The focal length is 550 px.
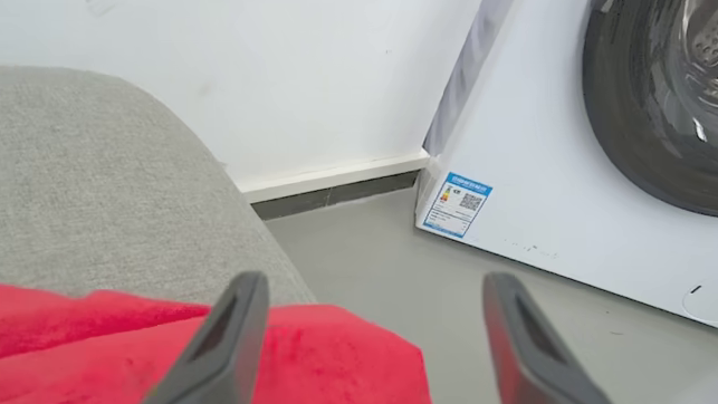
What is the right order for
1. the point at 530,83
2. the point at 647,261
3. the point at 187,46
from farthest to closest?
the point at 647,261 > the point at 530,83 > the point at 187,46

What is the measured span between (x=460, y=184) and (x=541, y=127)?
0.135 metres

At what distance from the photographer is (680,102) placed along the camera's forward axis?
652mm

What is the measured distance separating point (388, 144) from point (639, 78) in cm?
34.0

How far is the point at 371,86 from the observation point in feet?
2.381

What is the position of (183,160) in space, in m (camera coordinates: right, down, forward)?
(-0.107, -0.026, 0.337)

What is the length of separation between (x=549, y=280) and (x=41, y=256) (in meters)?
0.843

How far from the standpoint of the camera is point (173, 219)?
0.287 meters

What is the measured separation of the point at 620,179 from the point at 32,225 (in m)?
0.713

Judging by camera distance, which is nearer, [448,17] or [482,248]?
[448,17]

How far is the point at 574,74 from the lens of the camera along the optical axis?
0.669m

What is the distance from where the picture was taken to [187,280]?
255 millimetres

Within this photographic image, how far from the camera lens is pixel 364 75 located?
0.706 m

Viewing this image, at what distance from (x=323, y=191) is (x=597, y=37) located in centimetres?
40.7

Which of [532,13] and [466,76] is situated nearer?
[532,13]

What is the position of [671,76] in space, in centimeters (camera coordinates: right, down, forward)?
(36.3, -14.6, 63.5)

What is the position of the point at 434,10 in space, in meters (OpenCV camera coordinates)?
(0.096, -0.240, 0.704)

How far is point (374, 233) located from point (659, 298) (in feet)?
1.602

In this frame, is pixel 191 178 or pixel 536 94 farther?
pixel 536 94

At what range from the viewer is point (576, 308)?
88.3 centimetres

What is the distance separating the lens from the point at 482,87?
0.696m

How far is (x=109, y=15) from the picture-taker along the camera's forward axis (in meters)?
0.497

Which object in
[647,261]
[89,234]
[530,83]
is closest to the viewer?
[89,234]
